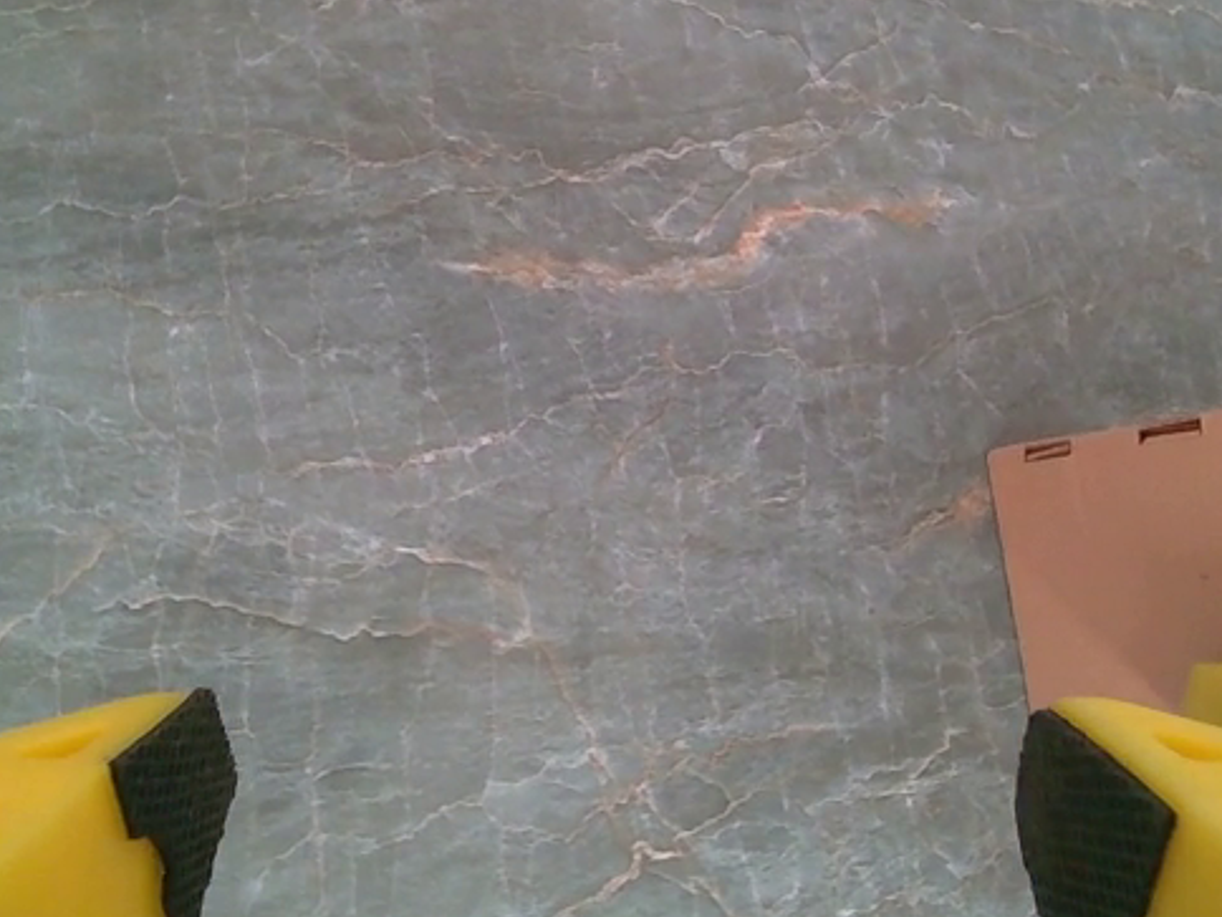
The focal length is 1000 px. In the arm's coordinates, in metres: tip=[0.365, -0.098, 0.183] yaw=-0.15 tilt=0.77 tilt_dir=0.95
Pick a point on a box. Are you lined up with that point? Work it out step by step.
Box: at (1192, 577)
Where the gripper would land if it went straight down: (356, 656)
Gap right in the picture ~ 0.208 m
Gap up in the picture ~ 0.016 m
Picture right, in the arm's axes = (cos(yaw), sin(yaw)) = (cos(-0.15), sin(-0.15)) = (0.989, -0.149)
Picture up, in the arm's axes = (-sin(yaw), cos(yaw)) = (0.149, 0.989)
Move = gap right * picture right + gap up * picture up = 0.208 * (0.989, -0.149) + 0.016 * (0.149, 0.989) = (0.208, -0.015) m
Goal = tip + move = (0.365, -0.098) + (0.208, -0.015) = (0.573, -0.113) m
Length of the move = sqrt(0.208**2 + (-0.015)**2) = 0.209 m
Lined up (within 0.02 m)? 0.209 >= 0.02, so no
